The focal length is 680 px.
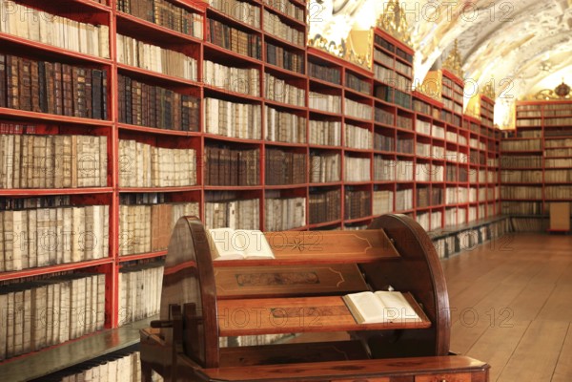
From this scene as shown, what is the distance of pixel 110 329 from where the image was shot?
383 centimetres

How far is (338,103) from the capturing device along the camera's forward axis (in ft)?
23.4

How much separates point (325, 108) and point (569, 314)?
3040 mm

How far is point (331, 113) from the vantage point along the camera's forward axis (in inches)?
271

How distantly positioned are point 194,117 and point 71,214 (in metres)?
1.31

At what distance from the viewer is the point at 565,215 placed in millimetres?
14891

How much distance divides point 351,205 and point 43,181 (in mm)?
4531

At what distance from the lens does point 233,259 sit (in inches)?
99.3

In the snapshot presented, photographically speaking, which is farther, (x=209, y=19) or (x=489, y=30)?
(x=489, y=30)

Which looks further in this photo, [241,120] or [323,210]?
[323,210]

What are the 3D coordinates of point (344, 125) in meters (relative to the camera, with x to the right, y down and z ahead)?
(0.63, -0.70, 7.26)

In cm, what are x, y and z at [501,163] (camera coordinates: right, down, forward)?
(516, -65, 1616)

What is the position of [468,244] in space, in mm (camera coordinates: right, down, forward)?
(3262, 945, 12070)

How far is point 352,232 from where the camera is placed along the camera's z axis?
2.86 m

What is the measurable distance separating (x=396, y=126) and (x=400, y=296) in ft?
22.2

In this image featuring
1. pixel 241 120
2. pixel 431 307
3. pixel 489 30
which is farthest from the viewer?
pixel 489 30

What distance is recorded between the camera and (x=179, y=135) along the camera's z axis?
4.54 metres

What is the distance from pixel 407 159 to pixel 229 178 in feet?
18.2

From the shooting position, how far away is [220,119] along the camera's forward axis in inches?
195

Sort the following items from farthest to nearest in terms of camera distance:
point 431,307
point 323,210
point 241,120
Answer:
point 323,210, point 241,120, point 431,307

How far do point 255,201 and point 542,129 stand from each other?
1243cm

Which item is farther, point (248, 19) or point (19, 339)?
point (248, 19)

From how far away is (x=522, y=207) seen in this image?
16.1 metres
